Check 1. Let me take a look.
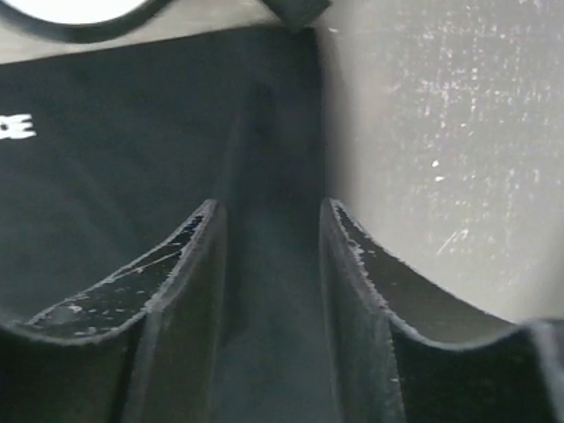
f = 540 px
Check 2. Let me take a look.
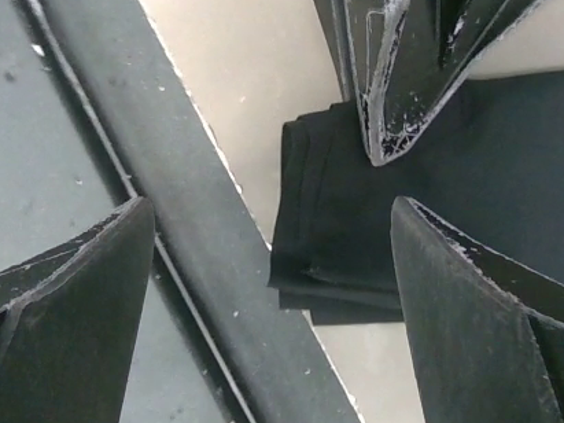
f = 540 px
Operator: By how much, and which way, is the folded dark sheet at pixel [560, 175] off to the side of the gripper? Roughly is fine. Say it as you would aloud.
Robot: Ninety-six millimetres to the right
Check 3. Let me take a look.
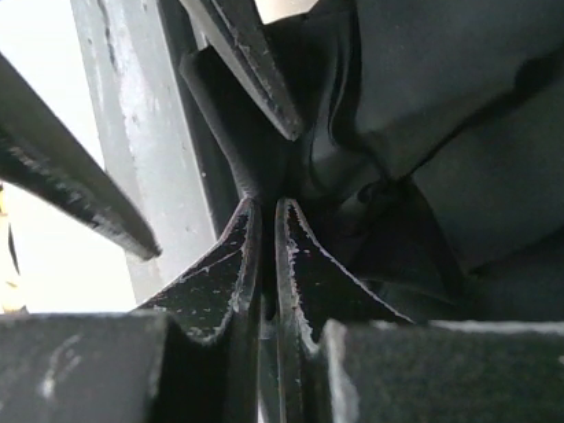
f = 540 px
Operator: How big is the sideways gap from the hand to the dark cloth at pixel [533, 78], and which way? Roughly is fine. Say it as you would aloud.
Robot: Forty-nine millimetres to the right
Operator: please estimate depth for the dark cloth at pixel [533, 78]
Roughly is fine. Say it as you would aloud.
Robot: Ninety-nine millimetres
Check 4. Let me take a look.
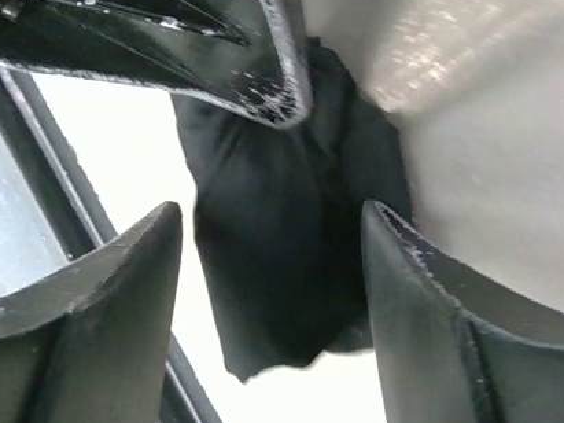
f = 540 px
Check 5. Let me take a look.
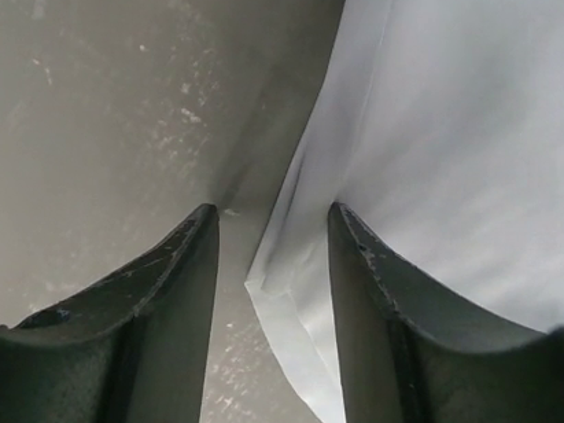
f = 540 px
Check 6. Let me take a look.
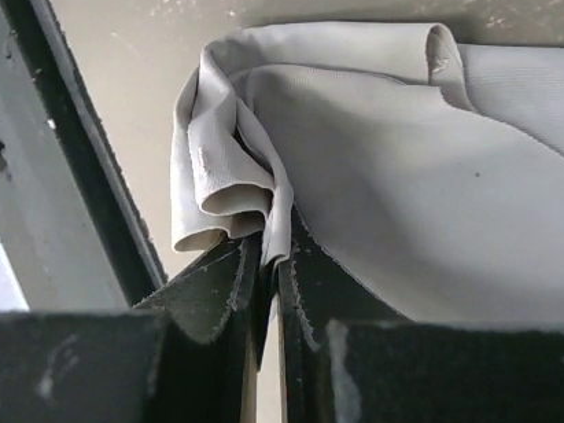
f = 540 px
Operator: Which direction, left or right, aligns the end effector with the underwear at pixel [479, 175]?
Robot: Right
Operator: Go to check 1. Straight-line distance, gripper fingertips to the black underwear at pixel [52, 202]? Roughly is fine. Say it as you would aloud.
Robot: Eighty-nine millimetres
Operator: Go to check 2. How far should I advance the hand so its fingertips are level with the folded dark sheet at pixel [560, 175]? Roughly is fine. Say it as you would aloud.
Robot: Twenty-five millimetres
